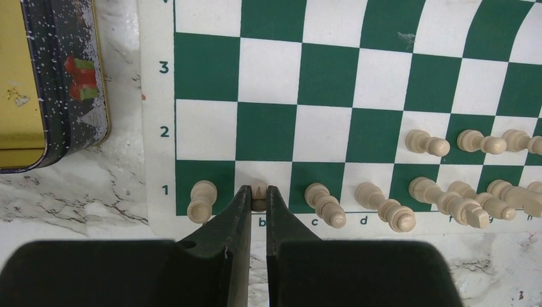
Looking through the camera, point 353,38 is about 7 in away.
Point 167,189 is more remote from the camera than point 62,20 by 2 in.
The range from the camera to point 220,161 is 7 in.
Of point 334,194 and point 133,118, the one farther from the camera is point 334,194.
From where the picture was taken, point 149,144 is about 7 in away.
